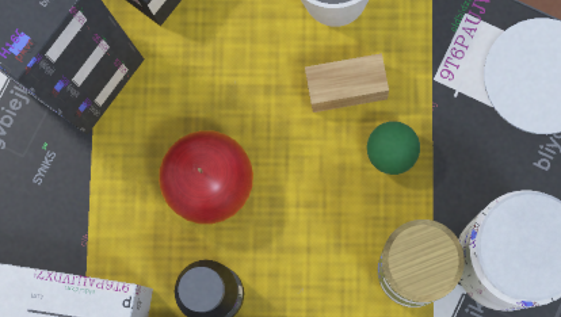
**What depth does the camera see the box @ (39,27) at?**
75.2 cm

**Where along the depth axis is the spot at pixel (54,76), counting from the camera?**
80.1 cm

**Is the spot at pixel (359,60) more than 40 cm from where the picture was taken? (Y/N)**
Y

